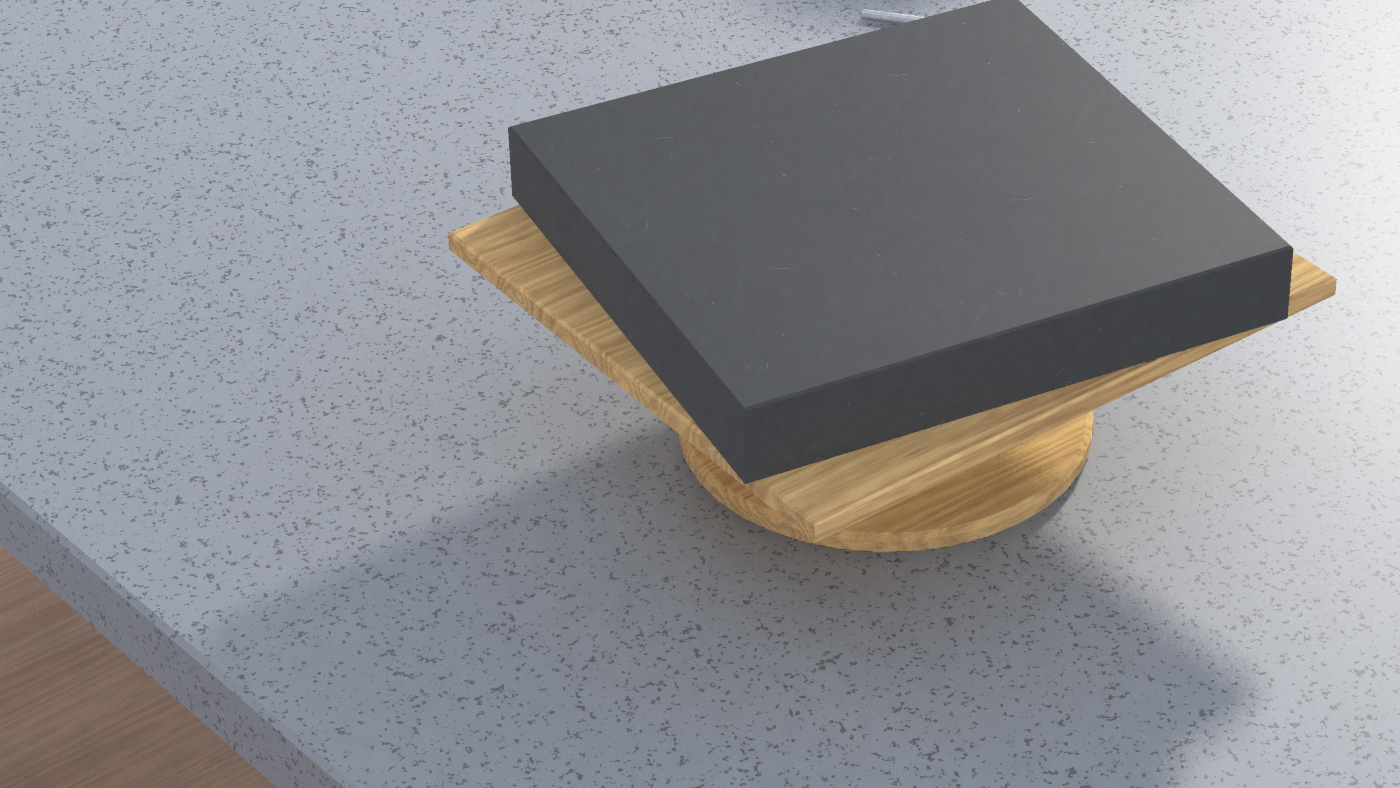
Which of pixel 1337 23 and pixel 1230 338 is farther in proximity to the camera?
pixel 1337 23

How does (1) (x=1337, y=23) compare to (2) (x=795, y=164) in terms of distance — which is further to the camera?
(1) (x=1337, y=23)

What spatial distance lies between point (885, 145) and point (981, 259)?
7.2 cm

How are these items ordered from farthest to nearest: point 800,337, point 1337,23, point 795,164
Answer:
point 1337,23, point 795,164, point 800,337

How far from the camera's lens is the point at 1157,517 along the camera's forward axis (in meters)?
1.18

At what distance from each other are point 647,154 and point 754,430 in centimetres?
14.3

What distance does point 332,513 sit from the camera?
119.6 centimetres

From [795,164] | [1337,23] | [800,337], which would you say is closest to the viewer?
[800,337]

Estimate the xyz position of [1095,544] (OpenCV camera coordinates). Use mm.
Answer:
(126, 48, 1174)

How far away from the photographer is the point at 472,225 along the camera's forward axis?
47.45 inches

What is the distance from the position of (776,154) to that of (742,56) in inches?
9.74

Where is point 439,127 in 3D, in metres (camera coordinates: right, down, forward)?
(-0.098, -0.100, 1.388)

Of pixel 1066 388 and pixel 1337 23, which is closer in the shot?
pixel 1066 388

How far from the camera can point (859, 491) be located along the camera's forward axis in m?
1.08

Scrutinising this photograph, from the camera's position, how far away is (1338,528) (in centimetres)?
117.7

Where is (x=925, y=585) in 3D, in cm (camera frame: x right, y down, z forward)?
(7.1, 6.0, 115.9)

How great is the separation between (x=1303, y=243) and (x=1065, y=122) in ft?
0.51

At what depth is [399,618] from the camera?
1.15 metres

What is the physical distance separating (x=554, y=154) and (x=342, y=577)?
0.497 ft

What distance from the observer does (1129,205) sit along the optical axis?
1.16m

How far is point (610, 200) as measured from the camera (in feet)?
3.82

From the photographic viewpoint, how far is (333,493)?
120.5 centimetres

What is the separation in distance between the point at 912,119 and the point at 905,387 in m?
0.14
